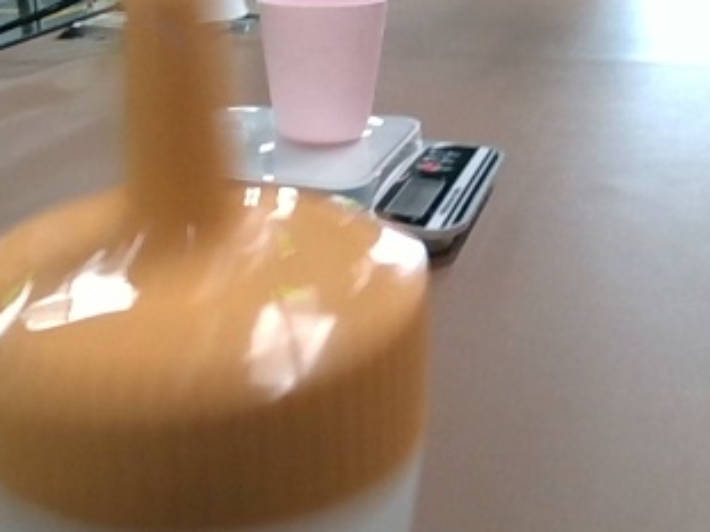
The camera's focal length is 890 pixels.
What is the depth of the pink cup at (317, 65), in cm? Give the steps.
True span ≈ 6.5 cm
Endpoints: (265, 65), (377, 65)
Span in the image = 377 - 265 = 112 px
Depth = focal length × true span / span in the image = 890 × 6.5 / 112 = 51.7 cm
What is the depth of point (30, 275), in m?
0.106
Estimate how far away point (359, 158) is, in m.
0.516
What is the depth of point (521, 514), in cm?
28.6
